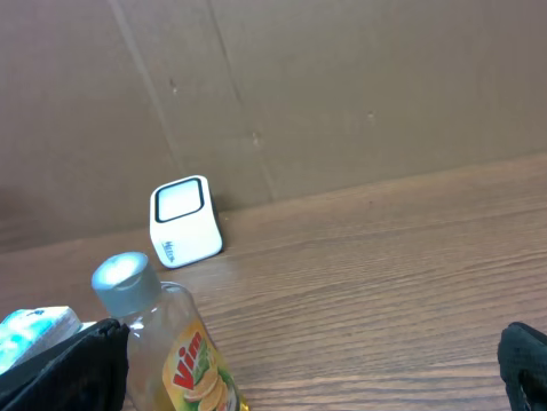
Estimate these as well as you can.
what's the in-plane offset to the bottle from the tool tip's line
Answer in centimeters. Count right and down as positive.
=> (-8.6, 11.7)
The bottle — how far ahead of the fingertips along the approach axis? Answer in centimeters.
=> 8.5
